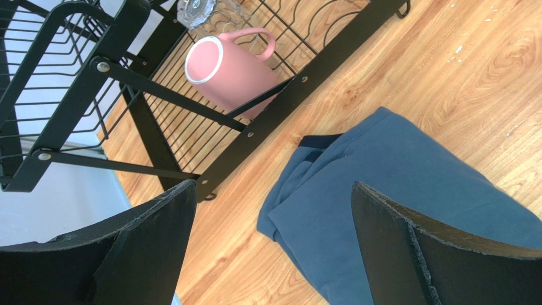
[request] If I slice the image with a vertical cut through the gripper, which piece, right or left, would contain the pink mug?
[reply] left
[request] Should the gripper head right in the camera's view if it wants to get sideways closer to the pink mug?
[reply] no
